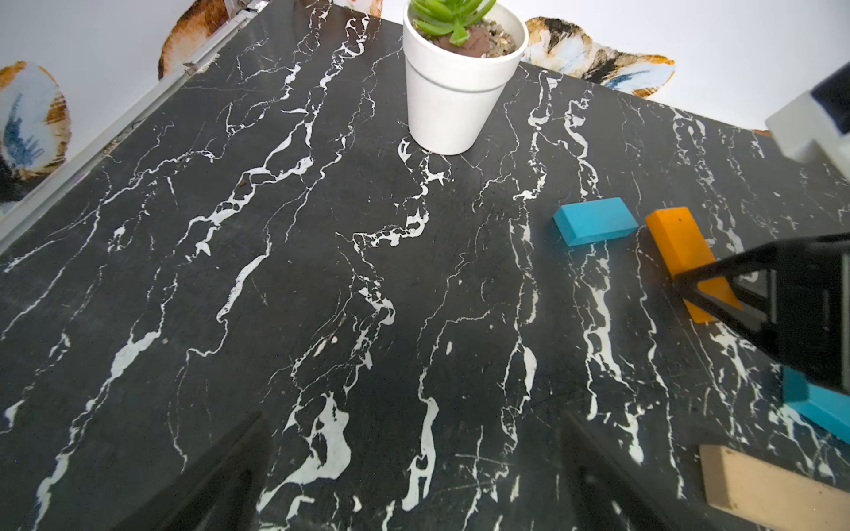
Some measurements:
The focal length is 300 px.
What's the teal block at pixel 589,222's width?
About 3.3 cm
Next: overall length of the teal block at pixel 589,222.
About 6.3 cm
